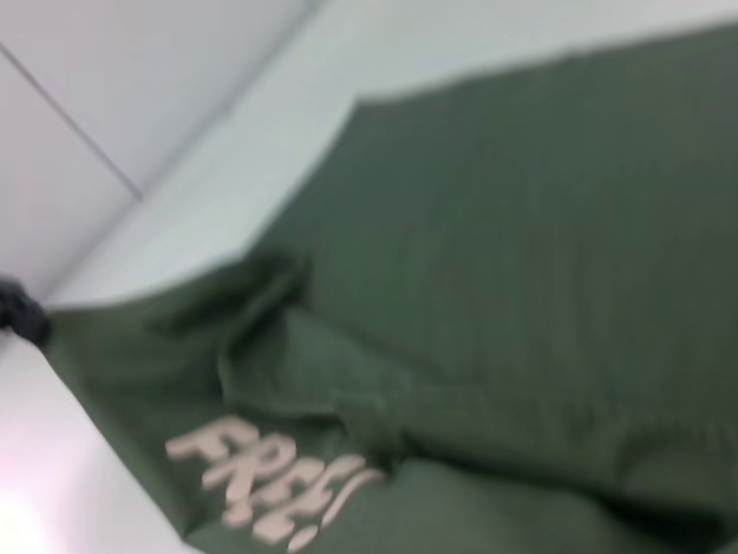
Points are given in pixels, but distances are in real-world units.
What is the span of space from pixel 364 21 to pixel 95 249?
1.508 ft

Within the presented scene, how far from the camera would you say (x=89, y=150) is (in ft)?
3.033

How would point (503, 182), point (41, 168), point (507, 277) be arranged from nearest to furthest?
point (507, 277) → point (503, 182) → point (41, 168)

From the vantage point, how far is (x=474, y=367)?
40.4cm

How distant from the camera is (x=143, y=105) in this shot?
0.960 m

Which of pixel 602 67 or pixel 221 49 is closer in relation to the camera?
pixel 602 67

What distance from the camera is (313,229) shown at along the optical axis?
0.621m

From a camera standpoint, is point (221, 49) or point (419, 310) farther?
point (221, 49)

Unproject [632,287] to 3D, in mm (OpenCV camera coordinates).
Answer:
(139, 6, 378)

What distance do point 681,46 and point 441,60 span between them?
0.879 ft

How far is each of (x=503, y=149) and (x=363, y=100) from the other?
26.2 cm

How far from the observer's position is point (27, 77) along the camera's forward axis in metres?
0.865

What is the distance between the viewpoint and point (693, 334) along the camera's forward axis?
0.338 metres

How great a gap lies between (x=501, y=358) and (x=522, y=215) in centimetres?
11.6

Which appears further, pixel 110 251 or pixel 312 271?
pixel 110 251

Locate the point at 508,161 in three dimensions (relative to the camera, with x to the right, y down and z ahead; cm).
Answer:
(10.2, -8.5, 52.2)

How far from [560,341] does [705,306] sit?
7.3cm

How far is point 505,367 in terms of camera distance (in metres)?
0.390

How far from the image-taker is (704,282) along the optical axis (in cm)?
35.3

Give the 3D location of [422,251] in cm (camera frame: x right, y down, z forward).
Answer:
(3.8, -1.9, 50.8)

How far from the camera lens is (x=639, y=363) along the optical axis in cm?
34.5

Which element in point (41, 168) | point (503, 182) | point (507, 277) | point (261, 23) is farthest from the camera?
point (261, 23)

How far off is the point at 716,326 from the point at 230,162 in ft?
2.126
